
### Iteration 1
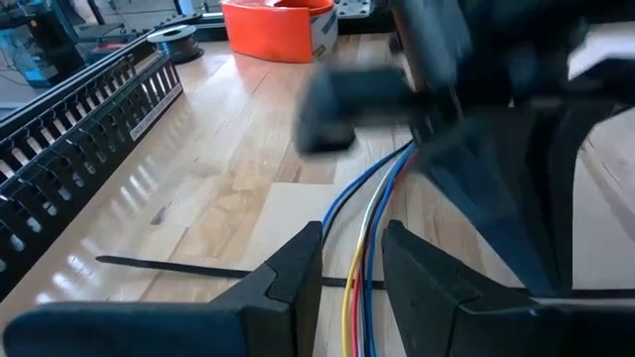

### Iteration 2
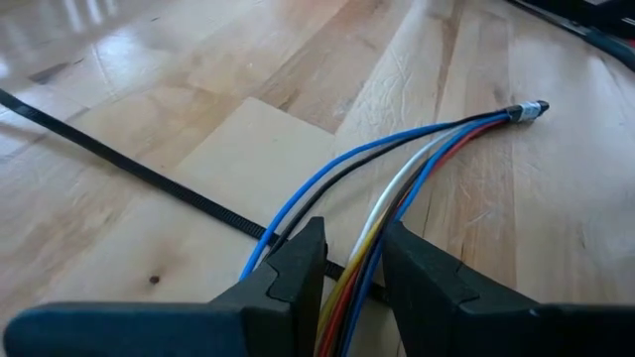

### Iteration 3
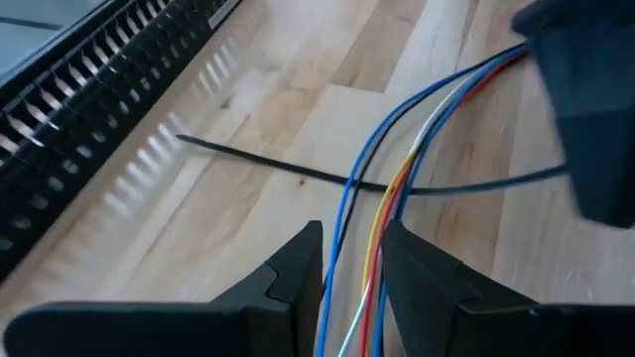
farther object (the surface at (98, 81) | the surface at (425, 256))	The surface at (98, 81).
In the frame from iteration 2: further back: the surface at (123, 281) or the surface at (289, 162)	The surface at (289, 162).
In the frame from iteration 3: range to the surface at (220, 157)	224 millimetres.
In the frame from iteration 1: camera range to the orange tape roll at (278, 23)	392 millimetres.
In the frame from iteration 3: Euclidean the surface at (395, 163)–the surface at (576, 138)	100 millimetres.
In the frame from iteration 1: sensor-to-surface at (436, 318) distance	65 millimetres.
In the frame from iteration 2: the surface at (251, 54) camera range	189 millimetres.
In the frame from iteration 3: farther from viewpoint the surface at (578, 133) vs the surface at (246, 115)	The surface at (246, 115).
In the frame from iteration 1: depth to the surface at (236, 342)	36 millimetres.
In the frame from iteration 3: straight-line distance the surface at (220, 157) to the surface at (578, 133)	195 millimetres.
